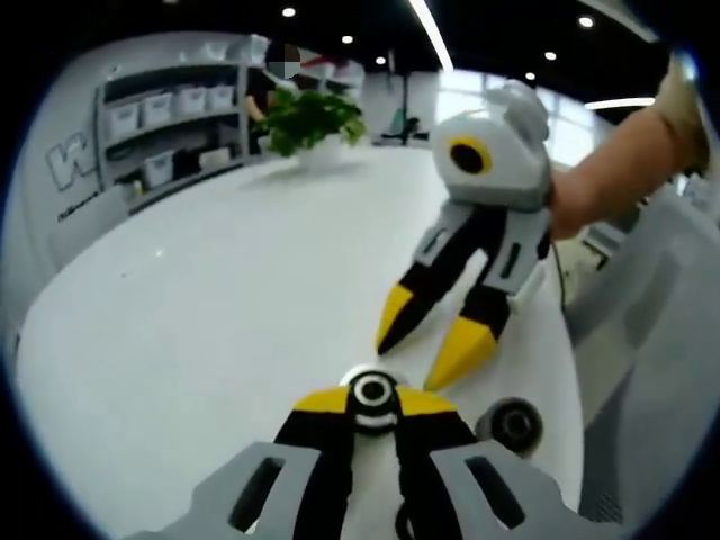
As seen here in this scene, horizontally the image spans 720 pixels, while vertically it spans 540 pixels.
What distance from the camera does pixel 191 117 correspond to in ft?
3.92

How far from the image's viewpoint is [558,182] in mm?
139

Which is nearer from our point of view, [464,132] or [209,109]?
[464,132]

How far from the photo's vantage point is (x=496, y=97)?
106 mm

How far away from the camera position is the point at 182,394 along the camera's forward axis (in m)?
0.12

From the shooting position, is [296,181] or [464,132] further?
[296,181]

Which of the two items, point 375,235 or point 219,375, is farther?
point 375,235

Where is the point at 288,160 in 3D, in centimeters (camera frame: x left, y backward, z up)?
(39.1, -102.4, 56.5)

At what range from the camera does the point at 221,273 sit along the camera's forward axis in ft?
0.81

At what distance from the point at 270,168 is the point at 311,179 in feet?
1.32

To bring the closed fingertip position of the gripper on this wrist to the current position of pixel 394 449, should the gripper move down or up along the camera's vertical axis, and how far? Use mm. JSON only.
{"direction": "down", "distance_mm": 40}

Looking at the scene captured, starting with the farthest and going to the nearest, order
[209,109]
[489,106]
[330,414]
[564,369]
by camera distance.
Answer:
[209,109], [564,369], [489,106], [330,414]

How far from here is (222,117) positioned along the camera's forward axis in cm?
186.4

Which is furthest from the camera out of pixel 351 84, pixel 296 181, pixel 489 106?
pixel 351 84

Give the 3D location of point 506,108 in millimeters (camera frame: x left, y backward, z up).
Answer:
(-81, -97, 98)

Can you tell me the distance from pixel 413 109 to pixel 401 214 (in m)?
4.99

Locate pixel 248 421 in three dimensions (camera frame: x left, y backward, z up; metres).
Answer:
(0.076, -0.117, -0.092)

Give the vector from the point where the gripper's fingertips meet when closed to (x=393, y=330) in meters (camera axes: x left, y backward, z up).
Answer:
(-0.013, -0.042, 0.022)

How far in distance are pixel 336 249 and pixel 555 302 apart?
268mm

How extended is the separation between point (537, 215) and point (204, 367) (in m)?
0.26

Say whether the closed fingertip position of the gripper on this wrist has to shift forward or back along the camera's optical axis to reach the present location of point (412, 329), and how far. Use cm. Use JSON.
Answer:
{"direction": "forward", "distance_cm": 5.3}

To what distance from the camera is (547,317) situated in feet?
0.62

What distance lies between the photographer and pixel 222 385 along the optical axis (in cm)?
13.5

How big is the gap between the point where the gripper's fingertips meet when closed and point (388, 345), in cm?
4.8

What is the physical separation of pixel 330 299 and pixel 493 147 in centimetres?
17.7

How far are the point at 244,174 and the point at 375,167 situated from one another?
0.52 meters

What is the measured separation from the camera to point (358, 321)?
19.4 centimetres
